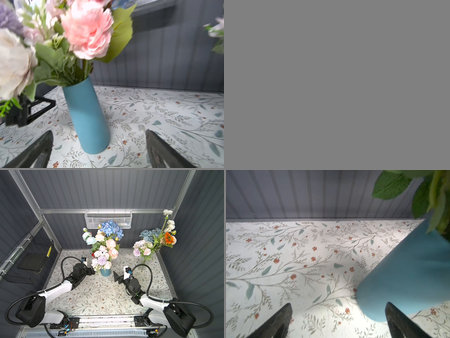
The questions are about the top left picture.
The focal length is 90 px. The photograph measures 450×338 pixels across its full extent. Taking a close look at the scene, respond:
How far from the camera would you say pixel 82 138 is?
260mm

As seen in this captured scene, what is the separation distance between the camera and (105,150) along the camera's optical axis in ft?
0.96

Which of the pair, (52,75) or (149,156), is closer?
(149,156)

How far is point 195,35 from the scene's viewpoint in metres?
0.41

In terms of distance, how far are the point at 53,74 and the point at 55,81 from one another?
0.68 inches

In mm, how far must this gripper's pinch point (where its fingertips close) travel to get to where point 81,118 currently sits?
154

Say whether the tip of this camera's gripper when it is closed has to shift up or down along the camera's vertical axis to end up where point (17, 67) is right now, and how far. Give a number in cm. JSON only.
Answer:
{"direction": "up", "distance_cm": 6.2}

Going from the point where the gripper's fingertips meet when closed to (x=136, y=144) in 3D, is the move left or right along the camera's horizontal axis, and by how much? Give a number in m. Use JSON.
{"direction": "right", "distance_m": 0.084}

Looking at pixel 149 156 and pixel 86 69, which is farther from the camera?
pixel 86 69

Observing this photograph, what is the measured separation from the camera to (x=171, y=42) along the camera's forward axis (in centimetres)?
44.1

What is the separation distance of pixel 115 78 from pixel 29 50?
0.55 metres

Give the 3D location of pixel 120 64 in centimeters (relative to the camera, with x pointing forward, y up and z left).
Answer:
(56.7, 10.7, -4.8)

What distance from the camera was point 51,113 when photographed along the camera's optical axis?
46.0 cm

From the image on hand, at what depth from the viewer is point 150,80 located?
55.1 cm

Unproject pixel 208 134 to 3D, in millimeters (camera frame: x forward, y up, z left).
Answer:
(309, -132, -271)

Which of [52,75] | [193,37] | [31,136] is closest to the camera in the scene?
[52,75]

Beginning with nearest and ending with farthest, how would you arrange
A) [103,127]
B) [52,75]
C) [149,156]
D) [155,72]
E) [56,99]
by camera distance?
[149,156] → [52,75] → [103,127] → [155,72] → [56,99]

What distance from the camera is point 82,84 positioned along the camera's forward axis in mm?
209

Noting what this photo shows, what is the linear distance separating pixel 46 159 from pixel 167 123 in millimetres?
370

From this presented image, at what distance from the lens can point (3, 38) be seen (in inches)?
2.68

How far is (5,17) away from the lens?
3.10 inches

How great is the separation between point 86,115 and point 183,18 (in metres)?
0.48

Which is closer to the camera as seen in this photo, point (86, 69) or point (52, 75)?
point (52, 75)

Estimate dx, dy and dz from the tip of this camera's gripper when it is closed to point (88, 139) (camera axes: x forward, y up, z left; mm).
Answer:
(163, -95, 52)

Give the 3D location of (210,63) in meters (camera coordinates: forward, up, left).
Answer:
(0.436, 0.079, -0.394)

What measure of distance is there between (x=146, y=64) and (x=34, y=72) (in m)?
0.50

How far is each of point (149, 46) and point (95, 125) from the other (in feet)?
1.36
